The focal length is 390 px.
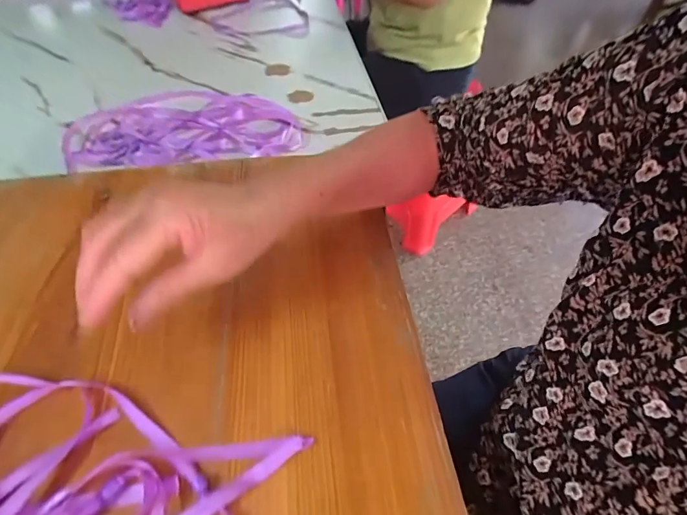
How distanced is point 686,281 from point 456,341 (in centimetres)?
95.7

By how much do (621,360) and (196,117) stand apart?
22.03 inches

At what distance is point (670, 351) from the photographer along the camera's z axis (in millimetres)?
212

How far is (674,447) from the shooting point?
20.0 cm

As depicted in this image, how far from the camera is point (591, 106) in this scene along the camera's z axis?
0.253m

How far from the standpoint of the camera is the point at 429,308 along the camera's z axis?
3.961 feet

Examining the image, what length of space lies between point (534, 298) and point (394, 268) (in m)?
1.009

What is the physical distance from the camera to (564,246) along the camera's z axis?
127.9cm

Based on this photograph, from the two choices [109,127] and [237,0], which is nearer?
[109,127]

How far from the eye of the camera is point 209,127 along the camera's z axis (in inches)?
21.80

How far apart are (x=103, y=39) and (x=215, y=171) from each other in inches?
24.30

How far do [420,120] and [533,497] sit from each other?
30.3 cm

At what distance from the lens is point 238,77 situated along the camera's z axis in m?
0.731

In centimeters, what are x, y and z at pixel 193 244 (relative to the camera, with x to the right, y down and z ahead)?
(-8.8, -0.8, 23.1)

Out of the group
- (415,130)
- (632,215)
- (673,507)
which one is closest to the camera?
(673,507)

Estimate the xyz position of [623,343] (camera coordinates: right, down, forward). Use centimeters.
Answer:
(17.0, 5.2, 23.9)

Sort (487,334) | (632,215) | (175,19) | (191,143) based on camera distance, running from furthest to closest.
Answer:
(487,334) > (175,19) > (191,143) > (632,215)

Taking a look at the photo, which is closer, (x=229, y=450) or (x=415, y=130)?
(x=229, y=450)

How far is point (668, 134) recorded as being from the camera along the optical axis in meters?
0.212

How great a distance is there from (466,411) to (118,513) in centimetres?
30.0

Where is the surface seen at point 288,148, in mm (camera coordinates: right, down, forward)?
(-72, -144, 519)

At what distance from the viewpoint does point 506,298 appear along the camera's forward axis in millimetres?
1209
